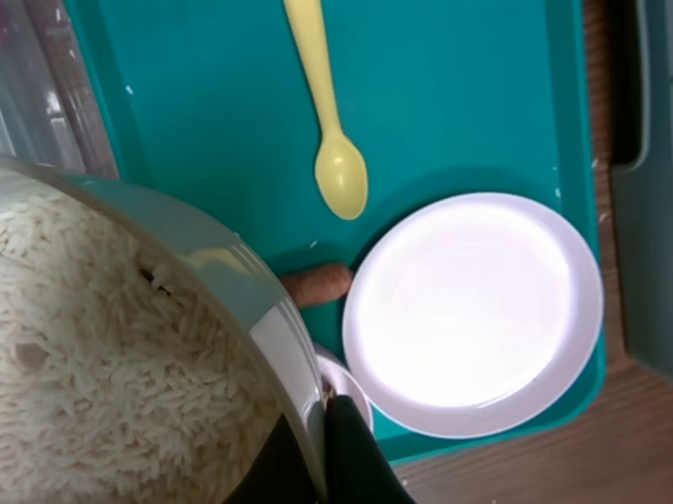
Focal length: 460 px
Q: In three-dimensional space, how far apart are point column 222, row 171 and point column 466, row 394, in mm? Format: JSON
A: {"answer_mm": 249}
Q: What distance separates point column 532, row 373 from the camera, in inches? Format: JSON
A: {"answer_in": 14.0}
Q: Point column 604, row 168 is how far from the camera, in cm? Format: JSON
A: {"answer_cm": 32.7}
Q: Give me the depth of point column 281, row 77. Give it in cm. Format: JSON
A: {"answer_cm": 29.1}
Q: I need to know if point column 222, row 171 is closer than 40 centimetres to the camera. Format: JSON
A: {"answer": true}
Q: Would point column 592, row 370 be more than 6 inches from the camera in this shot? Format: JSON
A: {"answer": true}
